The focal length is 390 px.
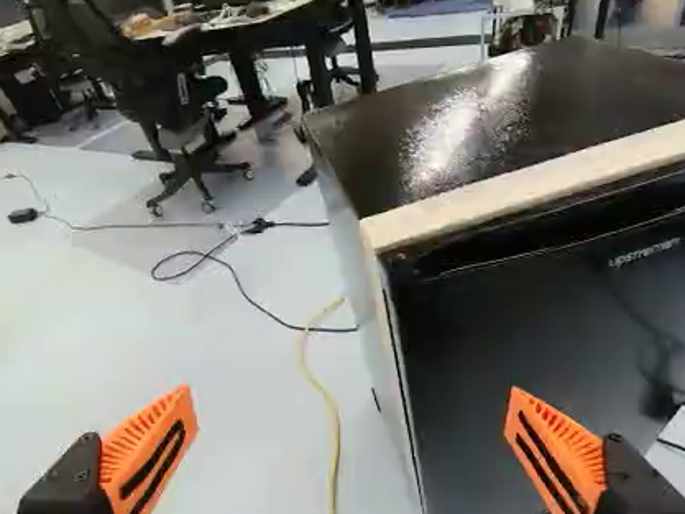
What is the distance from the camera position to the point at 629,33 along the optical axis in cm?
310.2

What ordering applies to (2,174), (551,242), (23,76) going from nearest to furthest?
1. (551,242)
2. (2,174)
3. (23,76)

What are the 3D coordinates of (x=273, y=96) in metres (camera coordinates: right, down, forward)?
(-0.612, -1.411, 3.753)

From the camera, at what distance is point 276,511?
0.873 meters

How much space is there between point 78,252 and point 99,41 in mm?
1079

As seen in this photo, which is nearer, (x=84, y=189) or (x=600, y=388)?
(x=600, y=388)

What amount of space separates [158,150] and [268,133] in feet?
2.644

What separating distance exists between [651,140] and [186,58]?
1829 millimetres

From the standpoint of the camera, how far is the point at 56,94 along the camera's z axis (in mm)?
5027

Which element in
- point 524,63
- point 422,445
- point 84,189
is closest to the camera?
point 422,445

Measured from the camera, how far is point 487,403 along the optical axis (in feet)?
1.452

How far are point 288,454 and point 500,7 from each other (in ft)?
10.591

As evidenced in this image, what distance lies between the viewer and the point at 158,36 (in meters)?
1.809

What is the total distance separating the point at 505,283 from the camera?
33.4 cm

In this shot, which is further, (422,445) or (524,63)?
(524,63)

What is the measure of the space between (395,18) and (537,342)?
6601 mm

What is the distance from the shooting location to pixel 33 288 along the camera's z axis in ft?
6.591

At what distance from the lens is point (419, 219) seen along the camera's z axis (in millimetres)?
345

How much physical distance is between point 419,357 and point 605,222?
0.197 metres

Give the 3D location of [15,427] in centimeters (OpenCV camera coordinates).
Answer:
(-112.0, 58.3, 127.9)

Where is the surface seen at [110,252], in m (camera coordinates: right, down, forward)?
(-1.232, -0.018, 2.134)

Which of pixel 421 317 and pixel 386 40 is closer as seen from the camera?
pixel 421 317

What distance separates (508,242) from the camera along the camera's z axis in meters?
0.324
